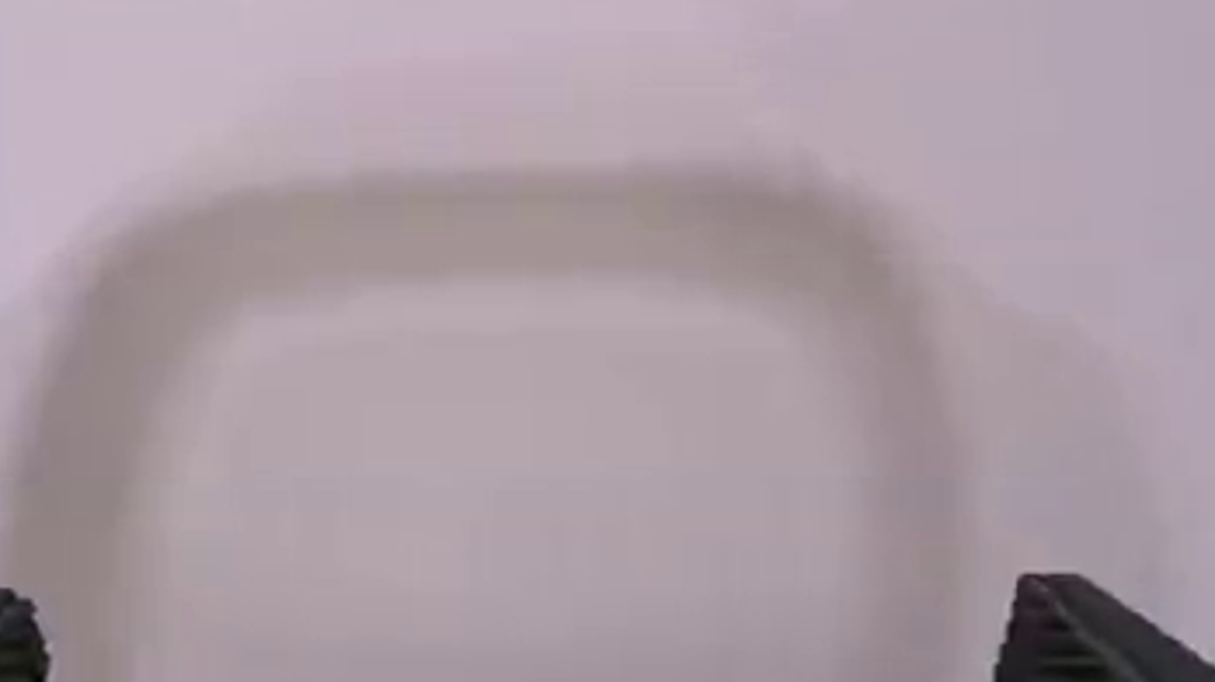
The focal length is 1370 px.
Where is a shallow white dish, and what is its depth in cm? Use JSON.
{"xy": [496, 541], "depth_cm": 28.6}
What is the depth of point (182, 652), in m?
0.281
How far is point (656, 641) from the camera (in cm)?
27.1
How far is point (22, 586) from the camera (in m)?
0.265
